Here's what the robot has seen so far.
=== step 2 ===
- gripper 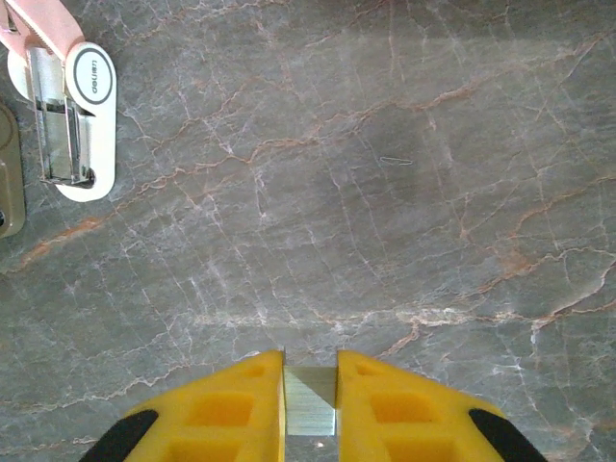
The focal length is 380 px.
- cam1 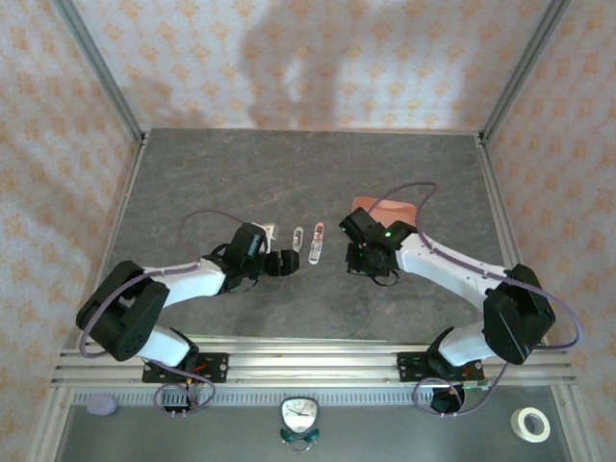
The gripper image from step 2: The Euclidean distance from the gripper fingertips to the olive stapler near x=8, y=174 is 17 cm.
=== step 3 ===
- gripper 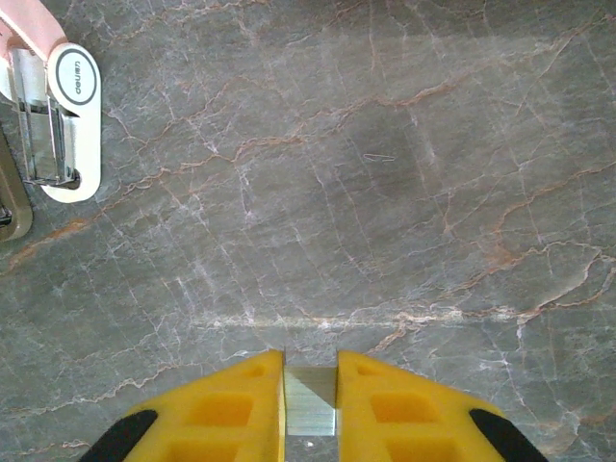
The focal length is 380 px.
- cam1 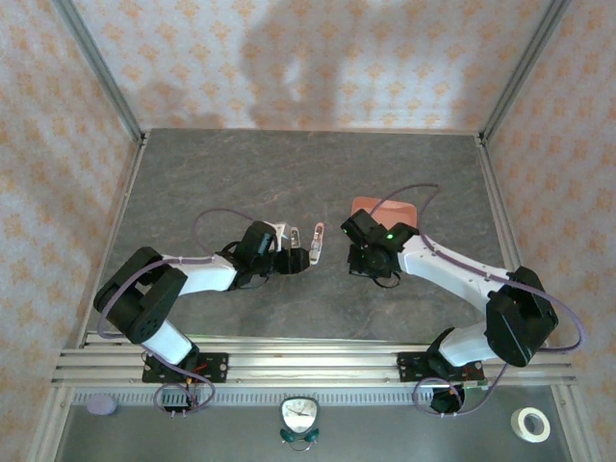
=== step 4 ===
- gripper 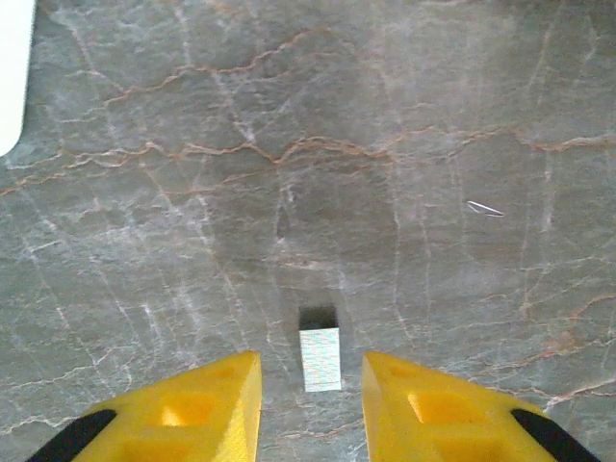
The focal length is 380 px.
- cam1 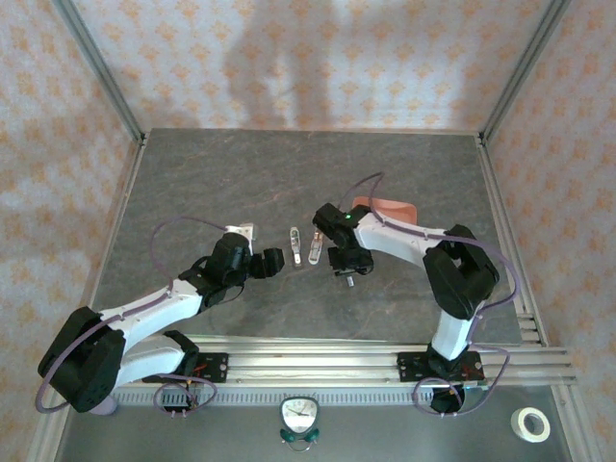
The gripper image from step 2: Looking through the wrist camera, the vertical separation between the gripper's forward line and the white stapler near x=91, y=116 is 5 cm up.
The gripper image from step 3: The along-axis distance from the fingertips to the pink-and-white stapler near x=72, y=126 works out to 9 cm.
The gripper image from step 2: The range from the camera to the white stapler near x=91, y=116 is 15 cm.
